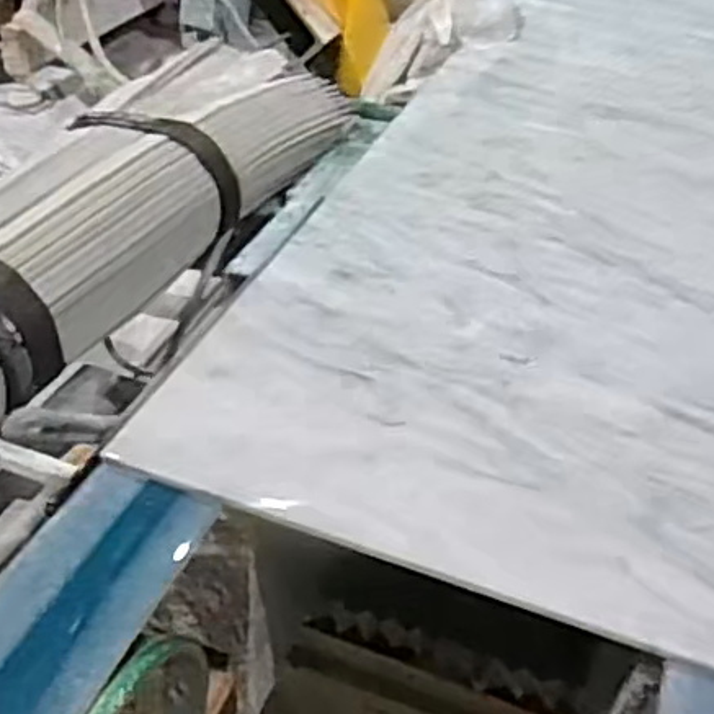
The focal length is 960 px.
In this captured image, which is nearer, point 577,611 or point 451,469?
point 577,611

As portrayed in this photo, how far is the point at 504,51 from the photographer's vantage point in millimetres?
1679

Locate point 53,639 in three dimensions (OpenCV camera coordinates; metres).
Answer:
(-0.212, 0.197, 0.674)

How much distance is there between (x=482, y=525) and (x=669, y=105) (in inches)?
40.00

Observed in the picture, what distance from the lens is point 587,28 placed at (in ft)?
5.823

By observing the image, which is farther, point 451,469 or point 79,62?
point 79,62

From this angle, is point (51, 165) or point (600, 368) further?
point (51, 165)

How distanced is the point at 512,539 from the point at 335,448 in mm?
163

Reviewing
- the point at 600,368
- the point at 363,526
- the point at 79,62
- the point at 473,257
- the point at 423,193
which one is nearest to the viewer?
the point at 363,526

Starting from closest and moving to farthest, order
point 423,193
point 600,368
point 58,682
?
point 58,682
point 600,368
point 423,193

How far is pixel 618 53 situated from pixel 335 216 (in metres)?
0.827

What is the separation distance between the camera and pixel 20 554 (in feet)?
2.390

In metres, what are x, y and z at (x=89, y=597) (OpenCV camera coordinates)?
(-0.195, 0.174, 0.701)

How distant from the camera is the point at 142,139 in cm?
131.5

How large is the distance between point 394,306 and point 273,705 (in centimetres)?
58.4

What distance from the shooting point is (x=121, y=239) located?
3.981 feet

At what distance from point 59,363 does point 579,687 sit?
0.709m

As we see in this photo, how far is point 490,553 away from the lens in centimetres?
74.6

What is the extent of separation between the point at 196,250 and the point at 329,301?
41.7 centimetres

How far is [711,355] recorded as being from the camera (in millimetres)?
975

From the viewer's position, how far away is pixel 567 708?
1.107 meters

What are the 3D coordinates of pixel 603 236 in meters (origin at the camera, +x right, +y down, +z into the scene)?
(0.291, -0.143, 1.141)

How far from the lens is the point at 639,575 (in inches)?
29.01
